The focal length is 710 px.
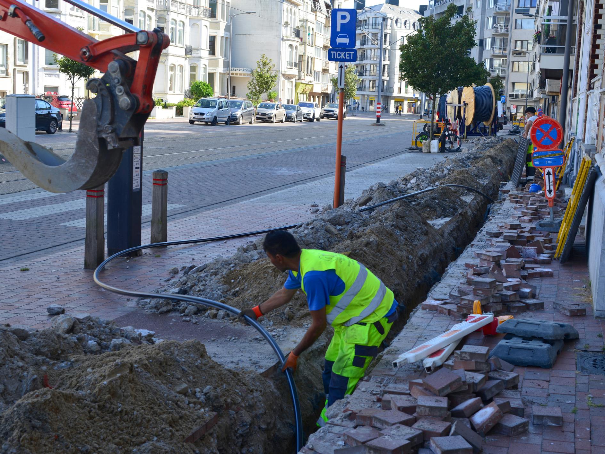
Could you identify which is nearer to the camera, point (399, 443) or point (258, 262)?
point (399, 443)

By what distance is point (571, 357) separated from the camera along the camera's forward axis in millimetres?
5568

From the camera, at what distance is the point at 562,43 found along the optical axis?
29.3 metres

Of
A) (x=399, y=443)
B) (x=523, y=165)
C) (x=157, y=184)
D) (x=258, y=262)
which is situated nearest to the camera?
(x=399, y=443)

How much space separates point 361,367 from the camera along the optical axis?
483 cm

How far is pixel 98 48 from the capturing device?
14.0 feet

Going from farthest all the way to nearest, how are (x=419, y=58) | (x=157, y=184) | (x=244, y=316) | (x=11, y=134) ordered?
(x=419, y=58) > (x=157, y=184) > (x=244, y=316) > (x=11, y=134)

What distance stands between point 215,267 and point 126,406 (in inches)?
143

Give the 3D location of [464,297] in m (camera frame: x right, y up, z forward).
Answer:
(1.53, -0.67, 6.64)

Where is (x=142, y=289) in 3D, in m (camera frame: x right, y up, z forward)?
(-1.67, -0.65, 7.39)

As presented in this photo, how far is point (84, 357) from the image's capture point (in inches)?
181

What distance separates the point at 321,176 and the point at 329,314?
14.5m

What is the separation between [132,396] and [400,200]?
24.9ft

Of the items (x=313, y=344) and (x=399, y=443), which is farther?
(x=313, y=344)

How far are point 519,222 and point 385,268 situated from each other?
14.3ft

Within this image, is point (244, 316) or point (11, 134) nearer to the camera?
point (11, 134)

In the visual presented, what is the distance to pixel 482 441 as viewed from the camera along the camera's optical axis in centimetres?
401

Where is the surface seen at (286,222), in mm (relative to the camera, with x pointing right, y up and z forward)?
(-265, 82, 11651)

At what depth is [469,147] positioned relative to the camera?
32.8m

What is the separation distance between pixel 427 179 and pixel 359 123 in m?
46.4

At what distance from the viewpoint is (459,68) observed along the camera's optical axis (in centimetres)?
3397

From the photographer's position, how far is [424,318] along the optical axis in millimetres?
6475

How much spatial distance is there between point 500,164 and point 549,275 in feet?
44.7
